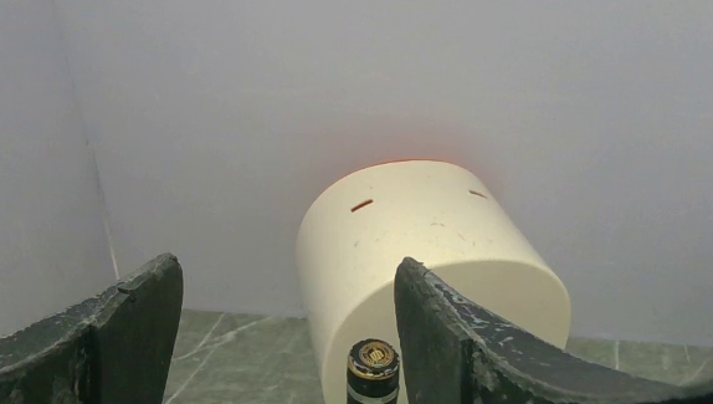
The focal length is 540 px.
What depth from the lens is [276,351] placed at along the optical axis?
0.662 meters

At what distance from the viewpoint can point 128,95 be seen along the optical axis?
1.920 ft

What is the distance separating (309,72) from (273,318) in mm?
334

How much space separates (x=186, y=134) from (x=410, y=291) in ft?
1.739

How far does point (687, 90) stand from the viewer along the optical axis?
0.553 m

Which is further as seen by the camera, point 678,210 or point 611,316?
point 611,316

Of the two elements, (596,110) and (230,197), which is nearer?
(596,110)

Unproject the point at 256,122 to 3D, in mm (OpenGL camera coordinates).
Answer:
(-112, 89, -593)

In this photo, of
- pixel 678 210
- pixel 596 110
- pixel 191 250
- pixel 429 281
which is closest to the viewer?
pixel 429 281

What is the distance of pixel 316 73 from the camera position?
22.17 inches

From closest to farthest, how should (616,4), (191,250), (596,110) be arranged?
(616,4)
(596,110)
(191,250)

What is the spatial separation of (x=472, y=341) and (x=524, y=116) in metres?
0.521

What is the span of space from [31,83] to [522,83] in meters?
0.495

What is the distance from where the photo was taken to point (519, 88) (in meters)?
0.560

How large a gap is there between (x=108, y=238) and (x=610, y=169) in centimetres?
60.9

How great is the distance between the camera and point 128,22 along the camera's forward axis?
54.7cm

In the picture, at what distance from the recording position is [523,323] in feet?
1.554

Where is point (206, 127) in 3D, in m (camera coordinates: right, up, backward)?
(-0.171, 0.085, -0.600)

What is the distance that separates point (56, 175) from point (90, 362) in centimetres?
55.6

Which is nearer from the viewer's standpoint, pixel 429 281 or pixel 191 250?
pixel 429 281

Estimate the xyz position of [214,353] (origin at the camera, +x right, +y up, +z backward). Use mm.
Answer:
(-178, -189, -654)

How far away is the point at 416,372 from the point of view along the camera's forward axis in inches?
4.73

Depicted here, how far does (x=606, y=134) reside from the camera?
0.579 meters
